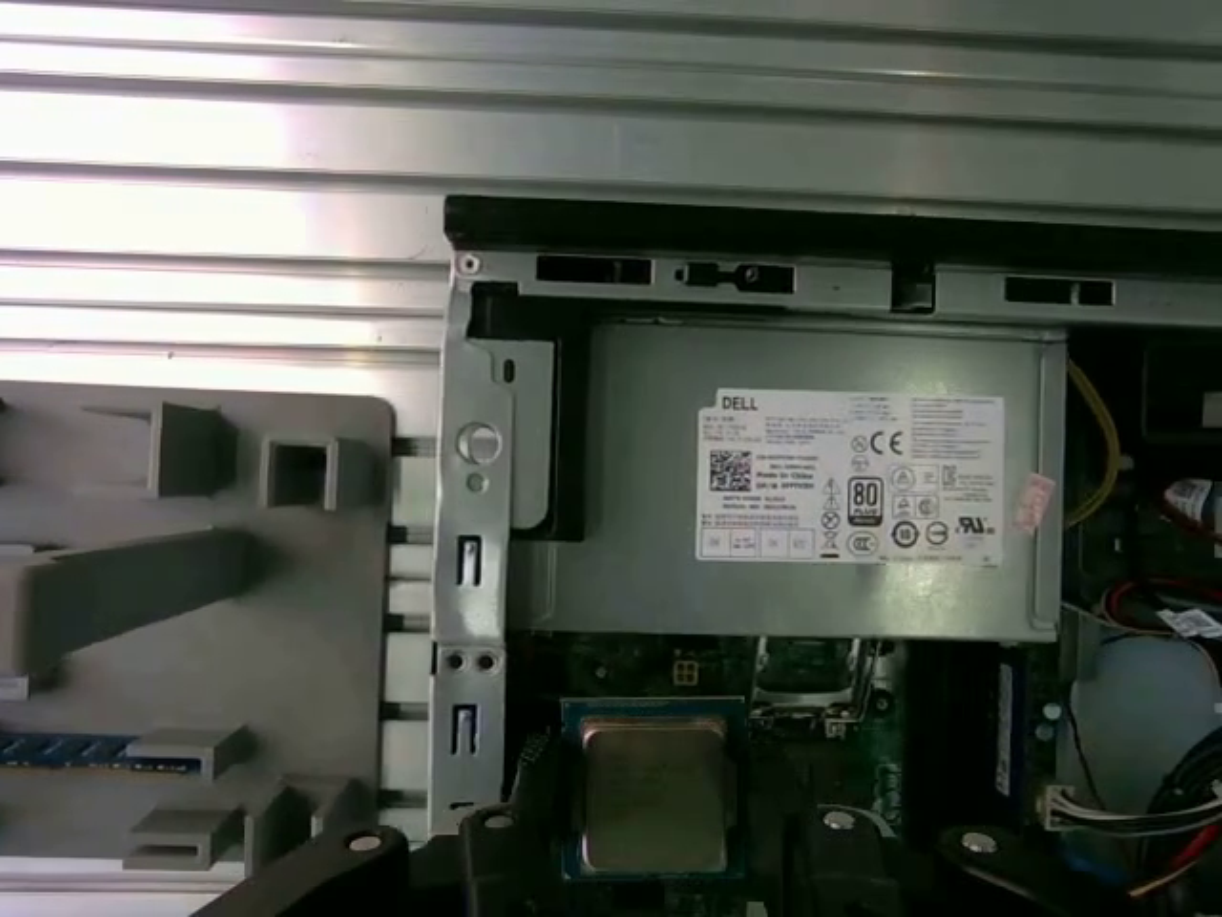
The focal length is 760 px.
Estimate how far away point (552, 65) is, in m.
0.344
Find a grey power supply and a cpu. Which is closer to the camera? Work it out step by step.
Grey power supply: at (820, 480), depth ≈ 18.7 cm
Cpu: at (653, 793), depth ≈ 15.0 cm
Depths: 15.0 < 18.7
Closer to the camera: cpu
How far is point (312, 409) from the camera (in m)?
0.333
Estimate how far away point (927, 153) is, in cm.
34.9
